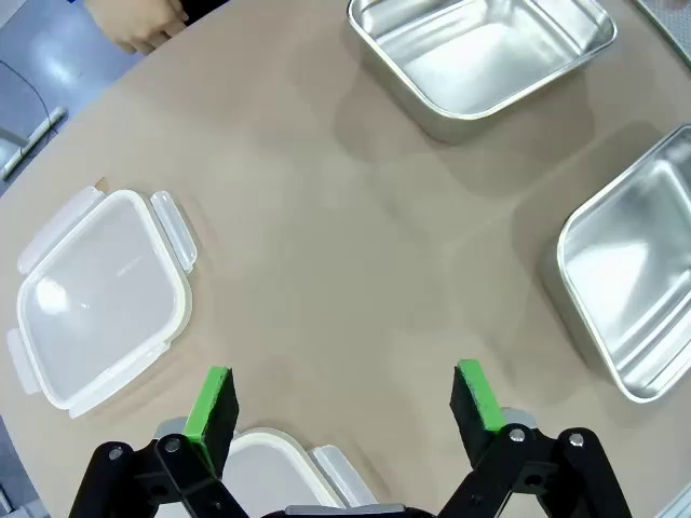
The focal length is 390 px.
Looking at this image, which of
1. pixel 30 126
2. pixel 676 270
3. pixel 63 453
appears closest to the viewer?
pixel 676 270

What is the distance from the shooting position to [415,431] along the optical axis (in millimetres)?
239

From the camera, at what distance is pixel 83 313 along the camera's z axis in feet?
0.877

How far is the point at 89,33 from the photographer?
4.613 feet

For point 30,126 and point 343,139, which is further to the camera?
point 30,126

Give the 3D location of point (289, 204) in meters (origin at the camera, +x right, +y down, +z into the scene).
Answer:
(-0.038, -0.041, 0.265)

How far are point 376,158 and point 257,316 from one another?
0.135 m

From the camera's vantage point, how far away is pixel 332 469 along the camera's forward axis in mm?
240

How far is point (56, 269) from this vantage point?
0.274 m

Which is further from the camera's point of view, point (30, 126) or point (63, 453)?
point (30, 126)

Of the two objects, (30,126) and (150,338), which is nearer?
(150,338)

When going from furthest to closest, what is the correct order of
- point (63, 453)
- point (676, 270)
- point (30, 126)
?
1. point (30, 126)
2. point (63, 453)
3. point (676, 270)

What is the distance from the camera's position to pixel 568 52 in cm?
25.3

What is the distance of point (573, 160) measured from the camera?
9.77 inches

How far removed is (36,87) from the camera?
140.8 centimetres

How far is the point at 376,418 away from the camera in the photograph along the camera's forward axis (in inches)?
9.55

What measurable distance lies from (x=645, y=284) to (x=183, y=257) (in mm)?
340

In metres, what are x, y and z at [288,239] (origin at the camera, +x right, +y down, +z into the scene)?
(-0.038, -0.017, 0.262)

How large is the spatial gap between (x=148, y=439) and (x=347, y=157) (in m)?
0.261

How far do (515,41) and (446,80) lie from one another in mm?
81

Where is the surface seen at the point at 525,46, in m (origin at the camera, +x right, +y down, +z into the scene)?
(0.149, -0.181, 0.266)

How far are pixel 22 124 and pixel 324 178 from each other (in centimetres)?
206.1

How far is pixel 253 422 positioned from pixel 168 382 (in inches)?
2.77
